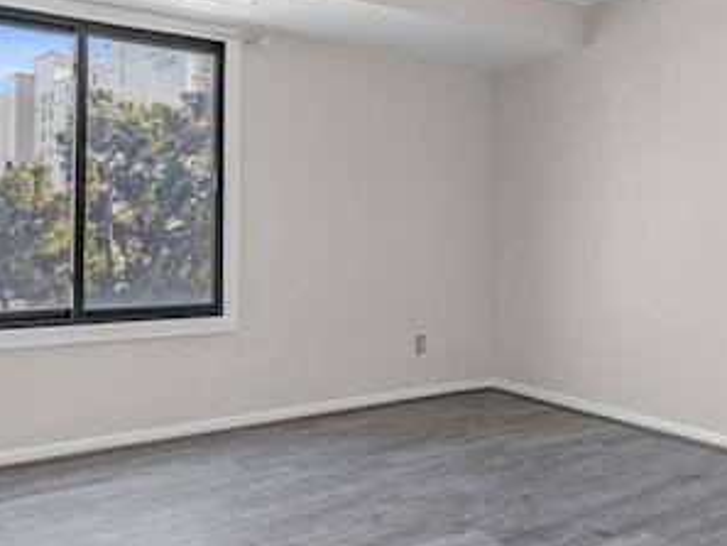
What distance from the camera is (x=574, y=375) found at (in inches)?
189

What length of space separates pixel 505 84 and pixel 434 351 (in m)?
2.00

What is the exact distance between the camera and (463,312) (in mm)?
5190

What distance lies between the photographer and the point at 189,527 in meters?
2.72

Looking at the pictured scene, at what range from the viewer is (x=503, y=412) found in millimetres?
4629

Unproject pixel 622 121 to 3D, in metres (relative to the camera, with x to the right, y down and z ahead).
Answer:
(1.58, -0.94, 4.47)

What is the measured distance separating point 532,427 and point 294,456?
150cm

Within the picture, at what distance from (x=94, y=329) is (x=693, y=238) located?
3.33 metres

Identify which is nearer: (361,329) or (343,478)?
(343,478)

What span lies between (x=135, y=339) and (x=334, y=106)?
1889 millimetres

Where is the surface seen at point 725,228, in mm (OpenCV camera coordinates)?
(1942, -247, 3993)

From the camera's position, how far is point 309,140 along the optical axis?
4.35m

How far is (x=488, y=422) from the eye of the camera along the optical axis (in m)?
4.39

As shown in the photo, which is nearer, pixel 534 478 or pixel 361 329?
pixel 534 478

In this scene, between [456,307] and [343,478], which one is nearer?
[343,478]

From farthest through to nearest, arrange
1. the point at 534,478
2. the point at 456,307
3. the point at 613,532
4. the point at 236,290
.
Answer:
the point at 456,307, the point at 236,290, the point at 534,478, the point at 613,532

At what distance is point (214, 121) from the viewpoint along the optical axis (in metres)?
4.03

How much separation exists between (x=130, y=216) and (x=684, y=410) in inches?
130

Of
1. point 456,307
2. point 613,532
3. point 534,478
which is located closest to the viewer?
point 613,532

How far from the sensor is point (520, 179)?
5.12m

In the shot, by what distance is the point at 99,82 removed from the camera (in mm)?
3640

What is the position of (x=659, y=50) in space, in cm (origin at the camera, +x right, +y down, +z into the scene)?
(172, -132, 425)

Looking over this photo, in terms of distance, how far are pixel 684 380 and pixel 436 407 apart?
1.46 meters
